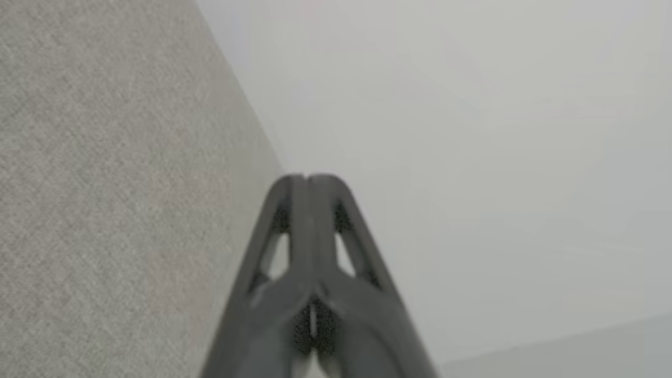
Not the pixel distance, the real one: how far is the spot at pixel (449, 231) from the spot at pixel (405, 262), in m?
Approximately 0.075 m.
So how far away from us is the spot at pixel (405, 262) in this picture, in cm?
84.1 cm or so.
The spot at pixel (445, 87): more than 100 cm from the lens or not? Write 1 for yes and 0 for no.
0
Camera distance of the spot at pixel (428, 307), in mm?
Around 892 mm.
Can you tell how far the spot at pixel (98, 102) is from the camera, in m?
Its depth is about 0.276 m.
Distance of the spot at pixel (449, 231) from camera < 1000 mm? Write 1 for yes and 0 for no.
1
